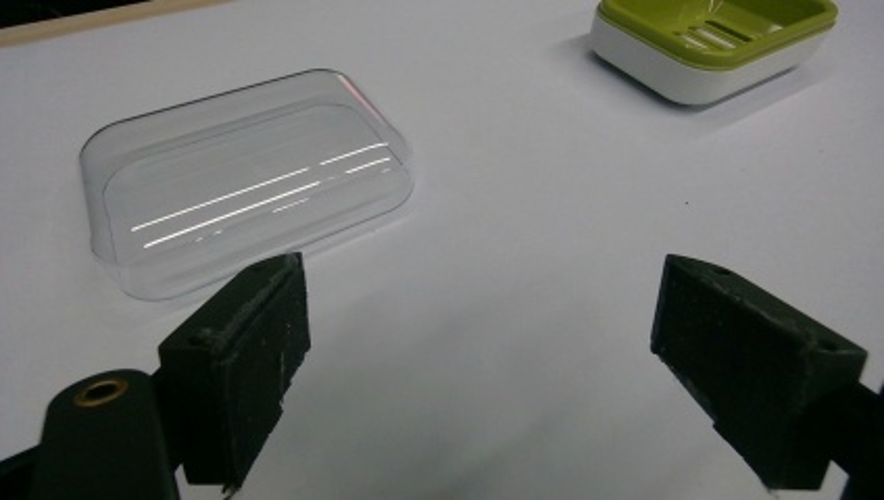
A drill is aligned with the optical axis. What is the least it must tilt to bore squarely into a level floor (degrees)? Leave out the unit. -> 39
